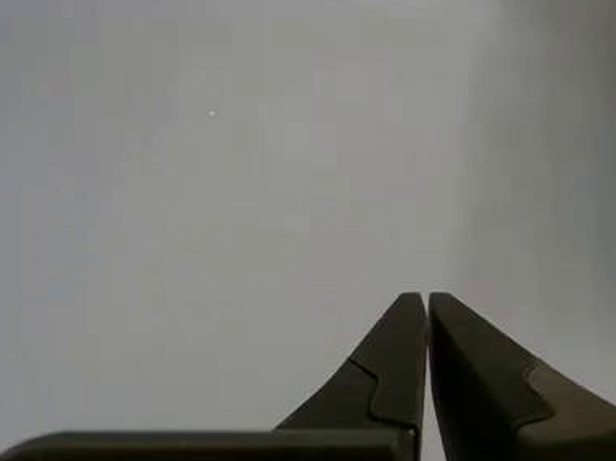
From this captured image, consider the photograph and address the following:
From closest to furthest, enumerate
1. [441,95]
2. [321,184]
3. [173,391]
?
[173,391], [321,184], [441,95]

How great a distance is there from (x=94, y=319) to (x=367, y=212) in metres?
0.132

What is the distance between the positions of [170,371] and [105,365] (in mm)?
25

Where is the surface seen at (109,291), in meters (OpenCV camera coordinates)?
(-0.083, 0.026, 0.242)

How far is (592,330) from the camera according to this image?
255mm

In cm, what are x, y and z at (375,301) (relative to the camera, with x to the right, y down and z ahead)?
(3.2, 3.3, 25.1)

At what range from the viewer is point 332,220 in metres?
0.270

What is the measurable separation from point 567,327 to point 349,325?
0.111m

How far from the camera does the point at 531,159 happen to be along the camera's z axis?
0.998ft

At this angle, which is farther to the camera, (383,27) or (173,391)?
(383,27)

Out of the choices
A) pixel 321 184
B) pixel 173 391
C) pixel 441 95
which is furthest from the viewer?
pixel 441 95

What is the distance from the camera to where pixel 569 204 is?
0.292 m

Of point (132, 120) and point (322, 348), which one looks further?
point (132, 120)

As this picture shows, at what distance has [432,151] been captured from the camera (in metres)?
0.298

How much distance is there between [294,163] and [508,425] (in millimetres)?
233

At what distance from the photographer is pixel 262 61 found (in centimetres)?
31.5

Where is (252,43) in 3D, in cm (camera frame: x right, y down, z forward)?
(-3.1, -10.9, 32.2)

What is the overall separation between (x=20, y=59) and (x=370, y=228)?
198mm

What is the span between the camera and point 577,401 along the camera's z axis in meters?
0.062

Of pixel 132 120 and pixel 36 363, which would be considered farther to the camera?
pixel 132 120

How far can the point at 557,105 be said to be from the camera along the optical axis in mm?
329

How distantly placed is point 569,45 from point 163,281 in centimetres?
31.2

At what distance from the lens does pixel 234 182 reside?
0.901 ft
